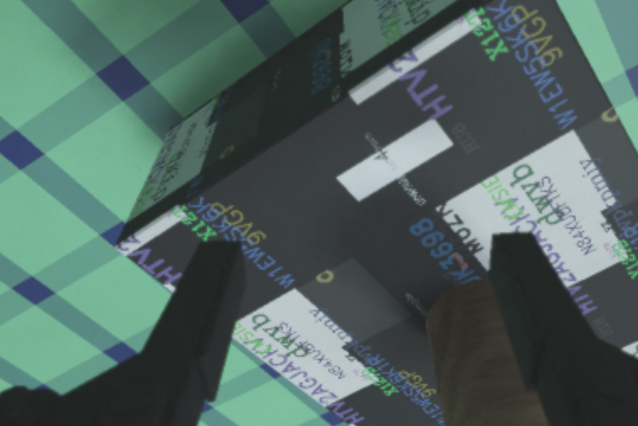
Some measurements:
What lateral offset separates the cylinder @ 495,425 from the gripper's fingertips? 3.3cm to the right
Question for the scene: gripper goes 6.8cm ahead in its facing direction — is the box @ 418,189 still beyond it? no
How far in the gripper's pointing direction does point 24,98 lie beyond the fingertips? 11.8cm
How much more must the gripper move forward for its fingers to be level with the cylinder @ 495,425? 1.0cm
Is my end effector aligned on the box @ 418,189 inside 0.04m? yes
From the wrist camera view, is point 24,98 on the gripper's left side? yes
